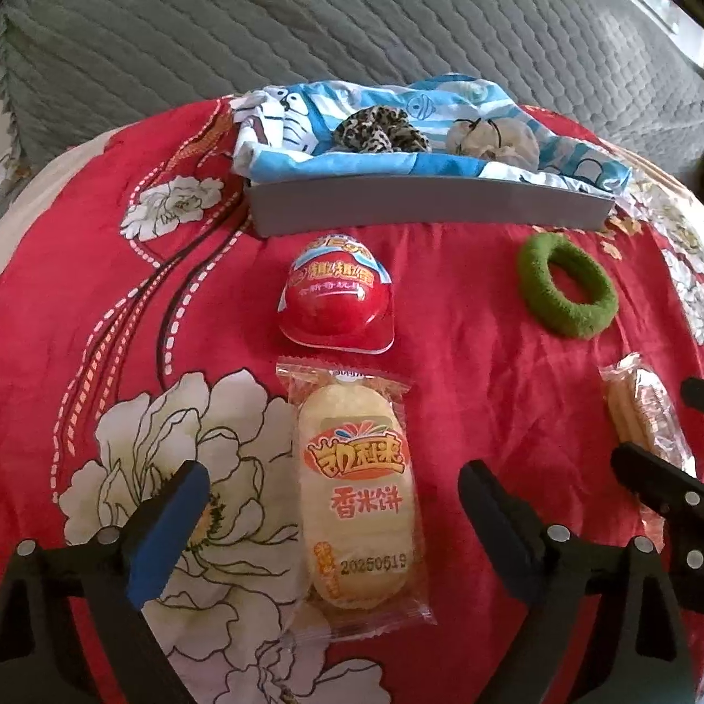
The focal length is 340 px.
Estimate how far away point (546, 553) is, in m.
0.060
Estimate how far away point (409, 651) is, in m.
0.089
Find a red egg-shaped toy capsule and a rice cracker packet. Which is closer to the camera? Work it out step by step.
Red egg-shaped toy capsule: at (336, 295), depth ≈ 13.2 cm
Rice cracker packet: at (354, 487), depth ≈ 10.2 cm
Comparison: 10.2 < 13.2
Closer to the camera: rice cracker packet
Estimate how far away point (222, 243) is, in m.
0.192
